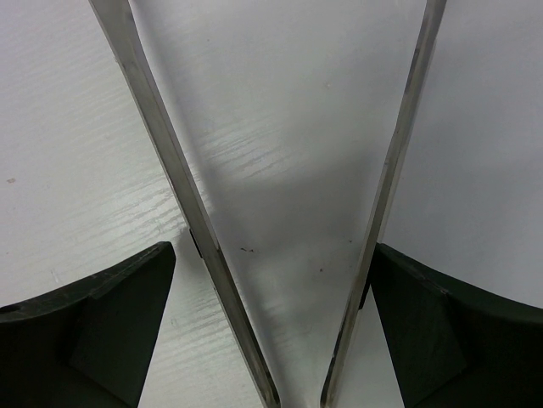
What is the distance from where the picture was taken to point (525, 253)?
145mm

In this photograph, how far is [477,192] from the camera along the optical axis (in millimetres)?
142

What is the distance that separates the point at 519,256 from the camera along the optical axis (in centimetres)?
14.5

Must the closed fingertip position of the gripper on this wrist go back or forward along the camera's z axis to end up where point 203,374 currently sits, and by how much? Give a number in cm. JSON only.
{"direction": "forward", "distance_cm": 1.8}

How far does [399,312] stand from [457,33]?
0.368 ft

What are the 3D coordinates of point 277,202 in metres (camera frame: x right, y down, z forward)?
(0.004, 0.000, 0.151)

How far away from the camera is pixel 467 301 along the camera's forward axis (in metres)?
0.079

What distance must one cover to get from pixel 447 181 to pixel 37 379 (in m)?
0.152

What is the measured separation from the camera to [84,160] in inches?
6.12

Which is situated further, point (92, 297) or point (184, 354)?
point (184, 354)

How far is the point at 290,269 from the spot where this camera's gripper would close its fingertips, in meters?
0.015

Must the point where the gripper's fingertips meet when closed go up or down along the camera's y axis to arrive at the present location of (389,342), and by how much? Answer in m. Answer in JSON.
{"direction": "down", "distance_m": 0.031}

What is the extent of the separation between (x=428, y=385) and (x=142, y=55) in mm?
162

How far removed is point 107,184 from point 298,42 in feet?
0.351

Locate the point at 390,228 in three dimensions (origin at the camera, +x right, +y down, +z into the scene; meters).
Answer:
(0.054, 0.011, 0.148)

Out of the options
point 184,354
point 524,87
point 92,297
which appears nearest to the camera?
point 92,297

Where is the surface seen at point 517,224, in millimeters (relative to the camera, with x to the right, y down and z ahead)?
(108, 10, 143)

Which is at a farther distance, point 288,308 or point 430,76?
point 288,308

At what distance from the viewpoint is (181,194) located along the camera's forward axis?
0.154 meters

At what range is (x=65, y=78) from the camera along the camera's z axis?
0.150 m

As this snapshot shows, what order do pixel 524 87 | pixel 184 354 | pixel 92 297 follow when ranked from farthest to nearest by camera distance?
pixel 184 354, pixel 524 87, pixel 92 297

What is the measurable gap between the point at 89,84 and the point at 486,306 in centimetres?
16.9

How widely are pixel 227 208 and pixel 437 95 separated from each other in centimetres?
10.2

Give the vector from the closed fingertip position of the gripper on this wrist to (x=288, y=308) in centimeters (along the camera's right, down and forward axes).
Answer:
(0.9, 2.9, 0.9)

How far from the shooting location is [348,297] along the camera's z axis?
155 mm

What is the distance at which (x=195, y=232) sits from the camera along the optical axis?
15.6 cm

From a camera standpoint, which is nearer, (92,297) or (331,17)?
(92,297)
